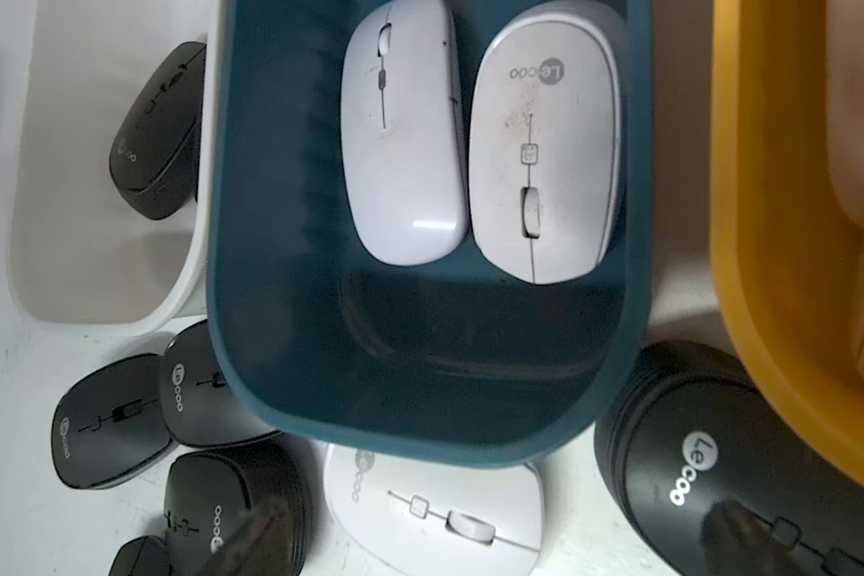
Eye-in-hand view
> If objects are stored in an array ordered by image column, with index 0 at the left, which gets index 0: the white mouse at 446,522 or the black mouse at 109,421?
the black mouse
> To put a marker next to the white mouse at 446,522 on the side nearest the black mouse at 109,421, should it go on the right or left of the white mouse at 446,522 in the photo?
left
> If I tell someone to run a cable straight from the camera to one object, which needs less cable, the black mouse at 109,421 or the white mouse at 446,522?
the white mouse
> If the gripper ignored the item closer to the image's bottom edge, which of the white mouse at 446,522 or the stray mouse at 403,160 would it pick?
the stray mouse
